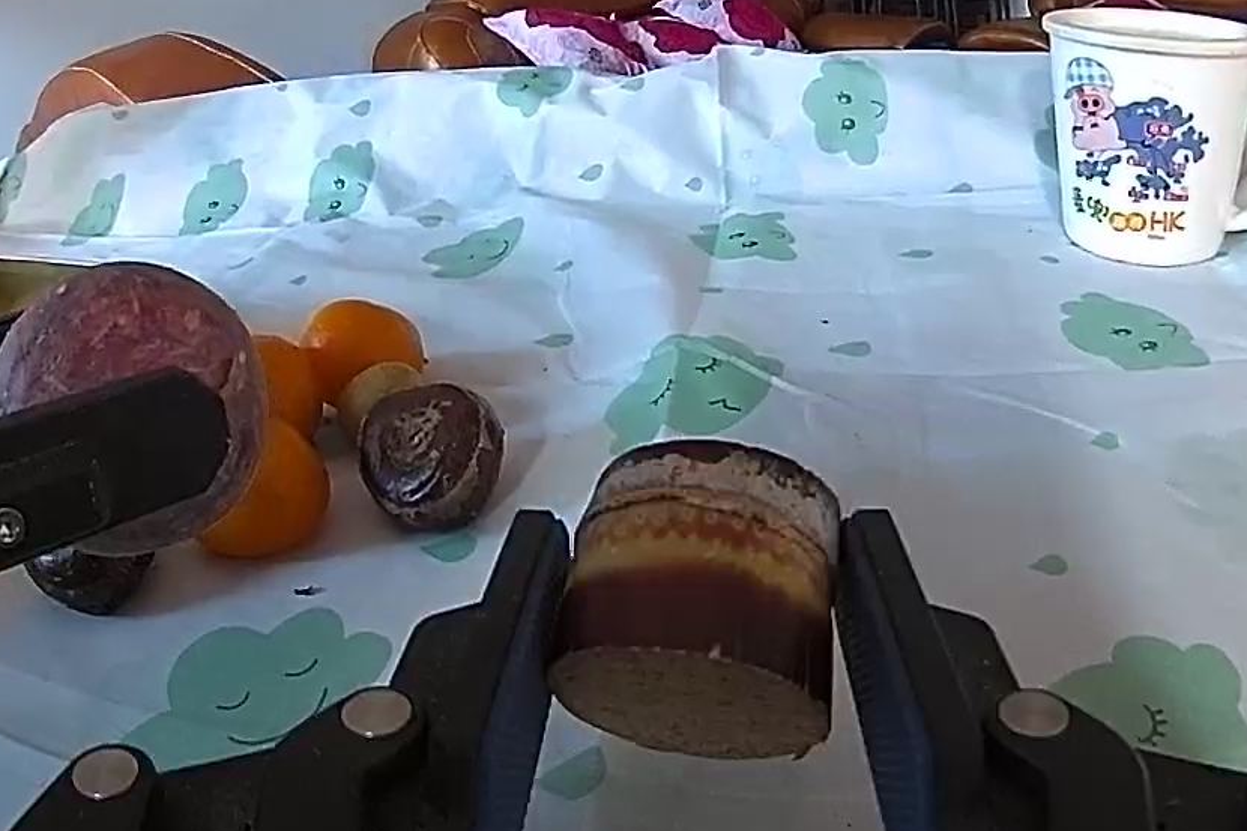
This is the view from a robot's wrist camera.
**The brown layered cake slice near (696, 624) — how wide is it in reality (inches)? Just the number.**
1.2

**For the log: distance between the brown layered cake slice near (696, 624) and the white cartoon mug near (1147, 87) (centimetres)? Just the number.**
30.8

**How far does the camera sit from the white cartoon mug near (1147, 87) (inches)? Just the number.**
12.6

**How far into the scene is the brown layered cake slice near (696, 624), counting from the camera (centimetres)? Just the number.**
9.4

